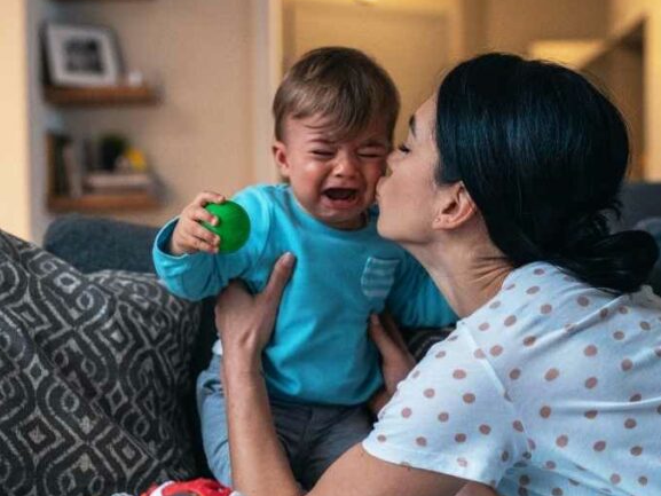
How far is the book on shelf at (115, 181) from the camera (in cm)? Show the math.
Edges: (84, 182), (155, 182)
Physical size ≈ 30.9 cm
Apparent size = 155 − 84 = 71 px
Focal length ≈ 1090 px
Distance from the camera = focal length × physical size / apparent size = 1090 × 30.9 / 71 = 474.4 cm
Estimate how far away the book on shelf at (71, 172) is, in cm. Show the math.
Edges: (70, 140), (73, 197)
Physical size ≈ 25.2 cm
Apparent size = √((73 − 70)² + (197 − 140)²) = 57 px
Distance from the camera = focal length × physical size / apparent size = 1090 × 25.2 / 57 = 481.9 cm
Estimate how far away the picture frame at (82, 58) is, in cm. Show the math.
Edges: (44, 58), (121, 58)
Physical size ≈ 33.2 cm
Apparent size = 121 − 44 = 77 px
Distance from the camera = focal length × physical size / apparent size = 1090 × 33.2 / 77 = 470.0 cm
